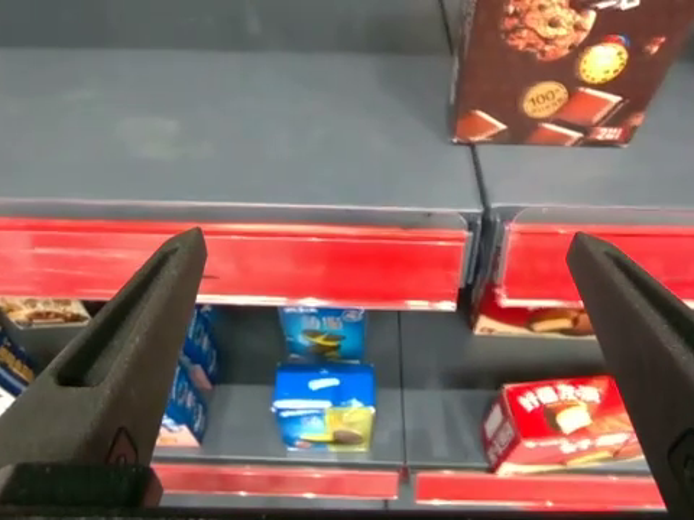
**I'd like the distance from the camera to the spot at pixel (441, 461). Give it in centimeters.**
54.1 cm.

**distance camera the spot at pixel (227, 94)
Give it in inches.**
10.7 in.

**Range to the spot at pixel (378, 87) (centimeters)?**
27.3 cm.

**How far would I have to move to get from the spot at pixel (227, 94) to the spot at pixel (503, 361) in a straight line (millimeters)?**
489 mm.

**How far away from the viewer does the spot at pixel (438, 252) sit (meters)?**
0.220 m.

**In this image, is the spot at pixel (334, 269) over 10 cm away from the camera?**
Yes.

